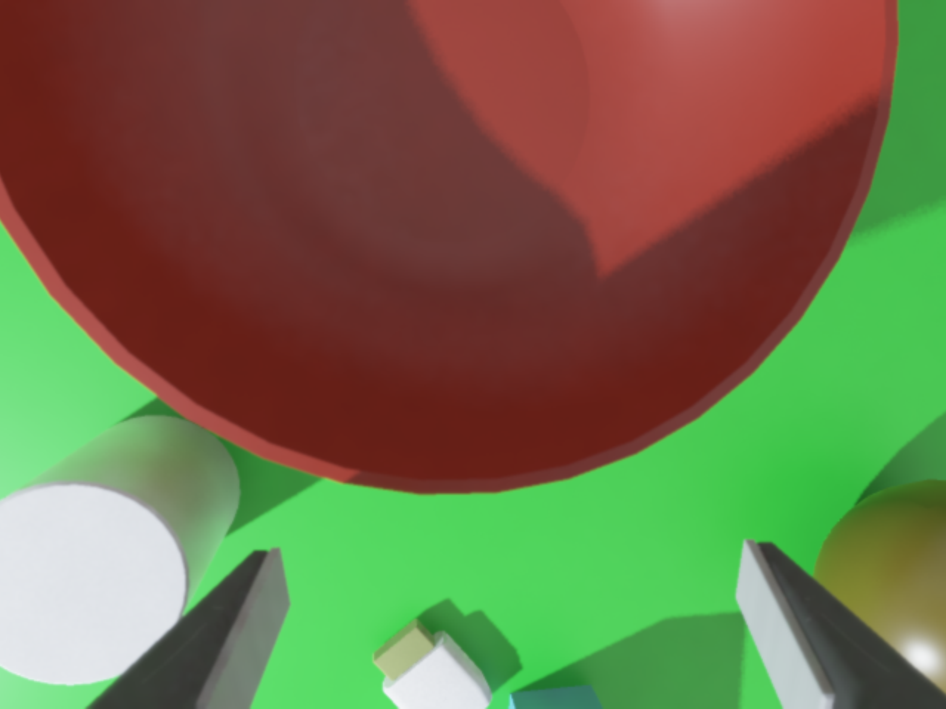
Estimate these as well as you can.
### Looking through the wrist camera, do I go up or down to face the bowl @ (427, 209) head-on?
up

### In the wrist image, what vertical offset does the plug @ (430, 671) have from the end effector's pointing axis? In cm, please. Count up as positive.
-6

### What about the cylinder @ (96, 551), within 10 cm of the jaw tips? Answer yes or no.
Yes.

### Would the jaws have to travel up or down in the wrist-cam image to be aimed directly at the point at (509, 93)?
up

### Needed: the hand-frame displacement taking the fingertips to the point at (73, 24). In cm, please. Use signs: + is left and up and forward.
(8, 9, 4)

